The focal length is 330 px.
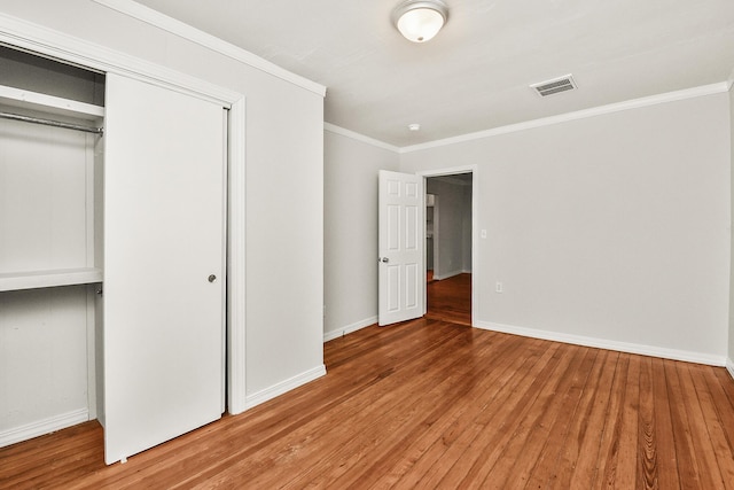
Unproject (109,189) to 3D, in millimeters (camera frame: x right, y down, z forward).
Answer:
(-1352, -289, 1754)

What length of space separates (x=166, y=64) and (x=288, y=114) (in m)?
0.85

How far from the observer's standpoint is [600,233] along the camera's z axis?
3461 millimetres

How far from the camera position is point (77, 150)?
2062 mm

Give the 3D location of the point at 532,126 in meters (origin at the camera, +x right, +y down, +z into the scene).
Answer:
(1.89, -1.34, 3.80)

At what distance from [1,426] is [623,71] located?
4758 millimetres

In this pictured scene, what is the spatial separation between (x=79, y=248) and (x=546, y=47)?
130 inches

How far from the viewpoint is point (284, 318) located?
258 cm

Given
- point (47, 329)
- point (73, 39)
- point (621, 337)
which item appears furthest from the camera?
point (621, 337)

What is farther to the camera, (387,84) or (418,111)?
(418,111)

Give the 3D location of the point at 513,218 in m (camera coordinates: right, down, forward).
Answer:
(1.75, -0.32, 3.99)

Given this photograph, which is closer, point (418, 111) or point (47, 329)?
point (47, 329)

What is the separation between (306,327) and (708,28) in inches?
132

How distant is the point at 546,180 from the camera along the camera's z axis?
3.76m

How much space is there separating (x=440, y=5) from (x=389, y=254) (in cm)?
290

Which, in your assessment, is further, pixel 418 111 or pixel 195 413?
pixel 418 111

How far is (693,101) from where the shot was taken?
3000mm

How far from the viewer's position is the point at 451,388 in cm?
260

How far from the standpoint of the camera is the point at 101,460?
70.4 inches

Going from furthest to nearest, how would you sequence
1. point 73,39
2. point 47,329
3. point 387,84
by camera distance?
point 387,84, point 47,329, point 73,39

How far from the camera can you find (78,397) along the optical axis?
2.12 m

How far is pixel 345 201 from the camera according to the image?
159 inches

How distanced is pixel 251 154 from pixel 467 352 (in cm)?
270
